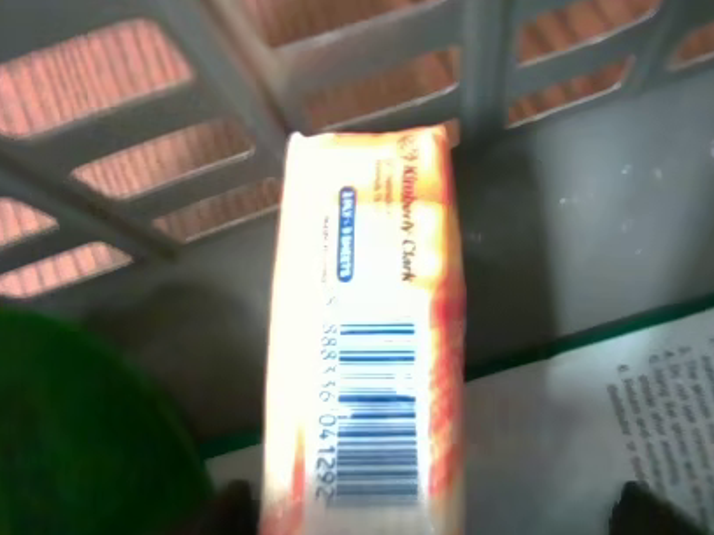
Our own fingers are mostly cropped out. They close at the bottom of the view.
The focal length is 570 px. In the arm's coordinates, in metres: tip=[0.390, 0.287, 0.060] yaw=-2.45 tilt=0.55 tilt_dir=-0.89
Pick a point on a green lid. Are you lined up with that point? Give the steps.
Green lid: pixel (32, 467)
Spot straight below the gripper: (423, 512)
Gap right in the picture ≈ -0.059 m
Gap up in the picture ≈ 0.009 m
Picture right, in the arm's axes = (cos(yaw), sin(yaw)) = (cos(-2.45), sin(-2.45)) = (-0.770, -0.638)
Picture up, in the arm's axes = (-sin(yaw), cos(yaw)) = (0.638, -0.770)
Move = gap right × picture right + gap up × picture up = -0.059 × (-0.770, -0.638) + 0.009 × (0.638, -0.770) = (0.051, 0.031) m
Target = tip + move = (0.390, 0.287) + (0.051, 0.031) = (0.441, 0.318) m
Distance to move = √(0.051² + 0.031²) = 0.060 m
Lined up (within 0.02 m)? 0.060 ≥ 0.02, so no
